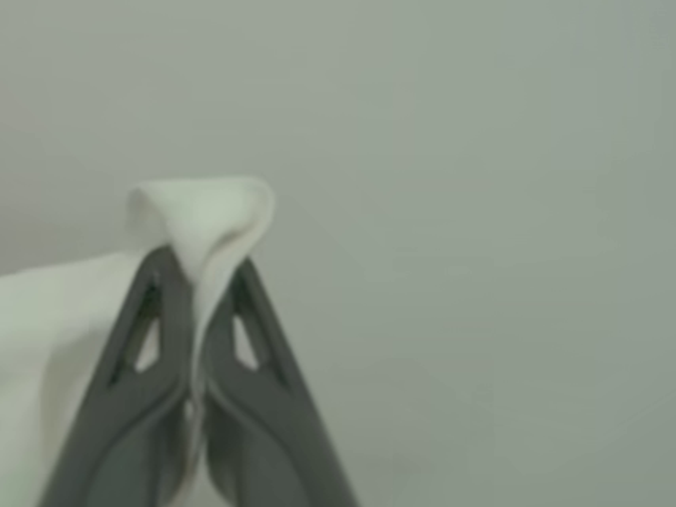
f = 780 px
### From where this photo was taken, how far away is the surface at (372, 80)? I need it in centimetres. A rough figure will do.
26

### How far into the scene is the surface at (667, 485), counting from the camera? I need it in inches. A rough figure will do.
15

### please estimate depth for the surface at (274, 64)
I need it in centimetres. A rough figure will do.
26

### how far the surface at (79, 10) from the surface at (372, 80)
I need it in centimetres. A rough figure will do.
10

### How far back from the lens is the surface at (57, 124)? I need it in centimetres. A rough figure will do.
26

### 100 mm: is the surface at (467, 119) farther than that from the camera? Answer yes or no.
yes

